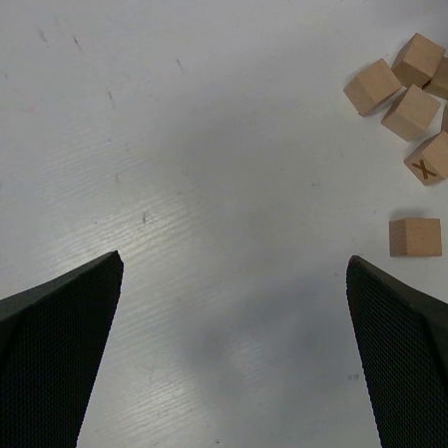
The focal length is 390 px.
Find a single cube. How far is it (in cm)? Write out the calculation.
Position in the image: (415, 237)
Edges: (415, 218), (415, 256)
Size in pixels = 256 - 218 = 38 px
Real size: about 3.0 cm
Depth = focal length * real size / size in pixels = 390 * 3.0 / 38 = 30.8 cm
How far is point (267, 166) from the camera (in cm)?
32.8
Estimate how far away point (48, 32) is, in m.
0.322
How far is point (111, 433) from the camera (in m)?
0.290
